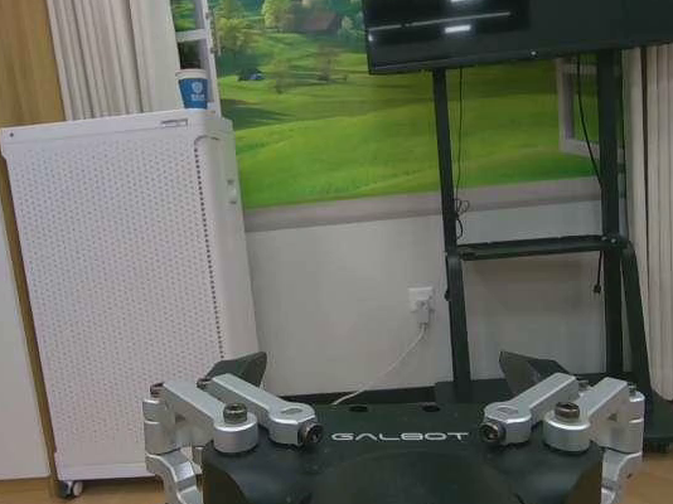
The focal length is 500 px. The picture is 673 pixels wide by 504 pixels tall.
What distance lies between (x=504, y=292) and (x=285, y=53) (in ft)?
3.669

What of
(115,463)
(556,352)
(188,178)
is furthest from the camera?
(556,352)

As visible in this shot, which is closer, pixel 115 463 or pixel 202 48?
pixel 115 463

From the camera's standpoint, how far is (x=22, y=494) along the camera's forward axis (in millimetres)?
1486

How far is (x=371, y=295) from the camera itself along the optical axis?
69.77 inches

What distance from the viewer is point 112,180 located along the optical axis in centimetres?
129.7

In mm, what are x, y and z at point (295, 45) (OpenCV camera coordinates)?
(-137, -692, 1667)

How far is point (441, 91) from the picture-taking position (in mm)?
1530

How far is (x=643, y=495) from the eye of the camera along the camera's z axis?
3.909ft

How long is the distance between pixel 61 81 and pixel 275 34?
2.295 ft

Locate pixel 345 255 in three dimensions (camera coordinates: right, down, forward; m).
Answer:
(0.035, 0.012, 1.759)

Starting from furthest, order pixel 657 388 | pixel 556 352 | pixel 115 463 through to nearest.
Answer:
pixel 556 352, pixel 657 388, pixel 115 463

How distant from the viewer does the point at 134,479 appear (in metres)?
1.501

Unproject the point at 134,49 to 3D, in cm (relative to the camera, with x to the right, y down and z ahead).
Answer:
(-64.5, -64.6, 160.2)

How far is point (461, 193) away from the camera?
5.539 feet

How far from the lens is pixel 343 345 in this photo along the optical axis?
181.2 centimetres

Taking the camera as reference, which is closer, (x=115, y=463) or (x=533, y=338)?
(x=115, y=463)

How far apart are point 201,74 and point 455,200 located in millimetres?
842

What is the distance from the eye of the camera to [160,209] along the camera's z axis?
1.297 metres

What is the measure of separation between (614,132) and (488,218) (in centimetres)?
46.8

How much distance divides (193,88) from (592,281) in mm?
1429

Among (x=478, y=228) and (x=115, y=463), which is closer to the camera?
(x=115, y=463)

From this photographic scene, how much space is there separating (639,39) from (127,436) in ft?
5.926
